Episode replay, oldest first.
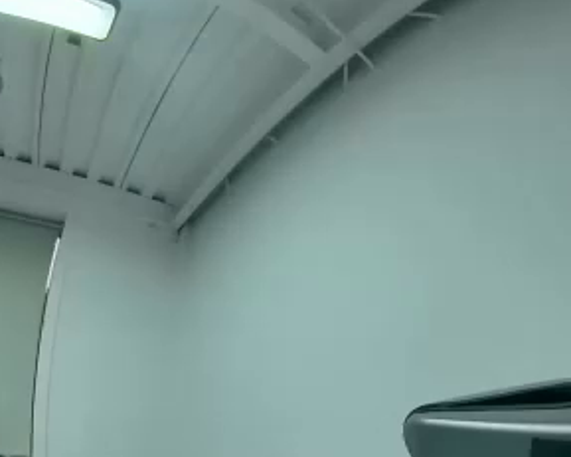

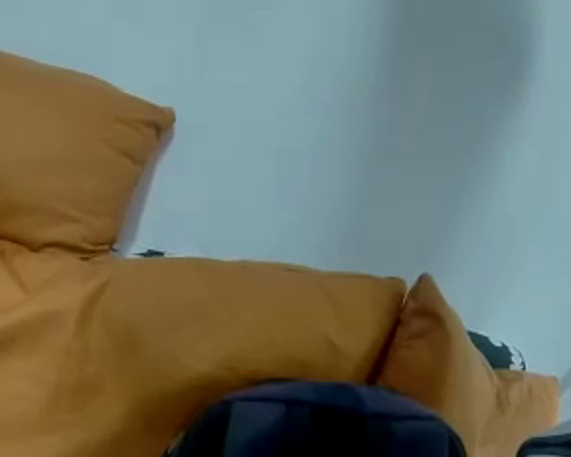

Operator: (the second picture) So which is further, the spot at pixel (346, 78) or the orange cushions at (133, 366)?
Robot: The spot at pixel (346, 78)
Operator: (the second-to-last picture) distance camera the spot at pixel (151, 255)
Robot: Approximately 2.43 metres
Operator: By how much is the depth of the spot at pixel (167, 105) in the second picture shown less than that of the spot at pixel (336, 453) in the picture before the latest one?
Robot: 0.56 metres
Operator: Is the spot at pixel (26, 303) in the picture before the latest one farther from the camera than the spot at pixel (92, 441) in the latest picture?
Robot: Yes
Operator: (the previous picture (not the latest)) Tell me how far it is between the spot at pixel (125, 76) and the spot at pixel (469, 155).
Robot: Approximately 1.79 metres
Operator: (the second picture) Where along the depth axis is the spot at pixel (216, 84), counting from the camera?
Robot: Approximately 0.31 metres
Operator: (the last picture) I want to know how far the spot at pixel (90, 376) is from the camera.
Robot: Approximately 0.15 metres
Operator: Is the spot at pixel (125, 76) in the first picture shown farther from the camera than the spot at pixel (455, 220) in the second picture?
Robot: Yes
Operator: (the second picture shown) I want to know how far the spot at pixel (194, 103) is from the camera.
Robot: Approximately 0.31 metres
